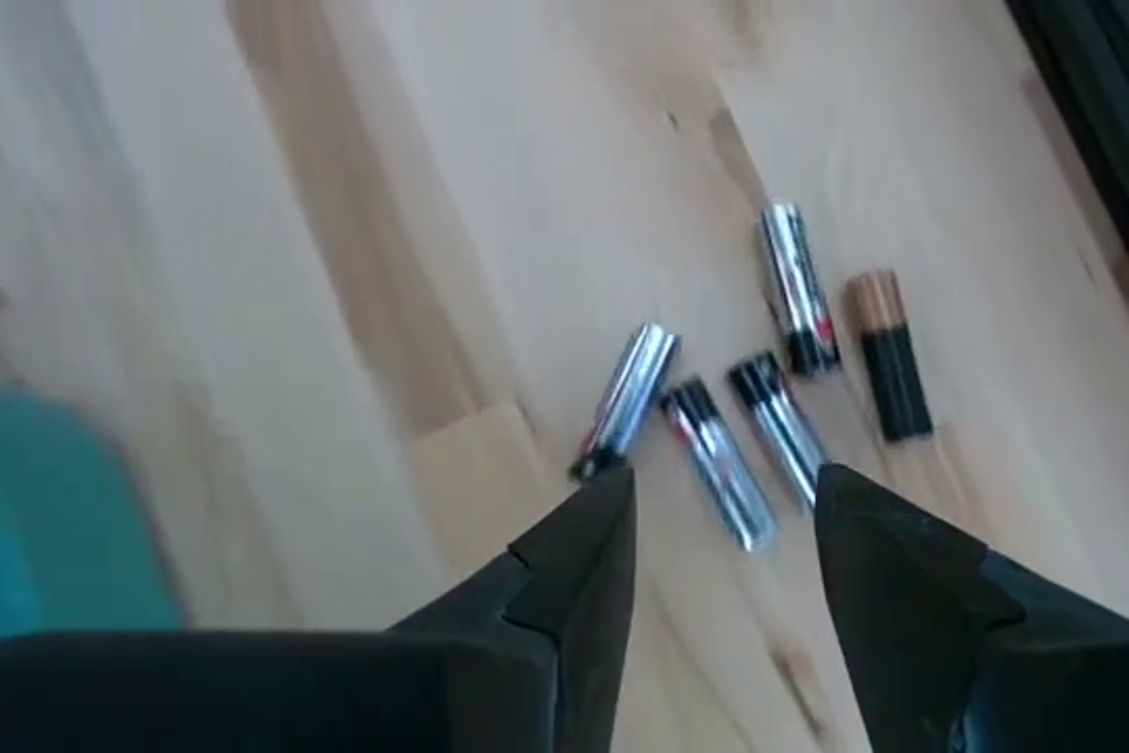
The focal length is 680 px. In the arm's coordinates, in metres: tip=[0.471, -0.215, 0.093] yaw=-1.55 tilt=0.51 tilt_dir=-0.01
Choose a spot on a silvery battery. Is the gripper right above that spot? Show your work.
Silvery battery: at (701, 431)
Spot straight below the gripper: (684, 491)
Gap right in the image ≈ 0.004 m
Gap up in the image ≈ 0.016 m
Image right, in the arm's axes = (cos(yaw), sin(yaw)) = (cos(-1.55), sin(-1.55)) = (0.021, -1.000)
Image up, in the arm's axes = (-sin(yaw), cos(yaw)) = (1.000, 0.021)
Move = gap right × image right + gap up × image up = 0.004 × (0.021, -1.000) + 0.016 × (1.000, 0.021) = (0.016, -0.004) m
Target = tip + move = (0.471, -0.215) + (0.016, -0.004) = (0.487, -0.219) m
Distance to move = √(0.016² + (-0.004)²) = 0.016 m
Lined up (within 0.02 m)? 0.016 < 0.02, so yes
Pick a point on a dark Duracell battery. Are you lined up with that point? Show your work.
Dark Duracell battery: at (872, 289)
Spot straight below the gripper: (684, 491)
Gap right in the image ≈ 0.054 m
Gap up in the image ≈ 0.057 m
Image right, in the arm's axes = (cos(yaw), sin(yaw)) = (cos(-1.55), sin(-1.55)) = (0.021, -1.000)
Image up, in the arm's axes = (-sin(yaw), cos(yaw)) = (1.000, 0.021)
Move = gap right × image right + gap up × image up = 0.054 × (0.021, -1.000) + 0.057 × (1.000, 0.021) = (0.058, -0.053) m
Target = tip + move = (0.471, -0.215) + (0.058, -0.053) = (0.529, -0.268) m
Distance to move = √(0.058² + (-0.053)²) = 0.079 m
Lined up (within 0.02 m)? 0.079 ≥ 0.02, so no
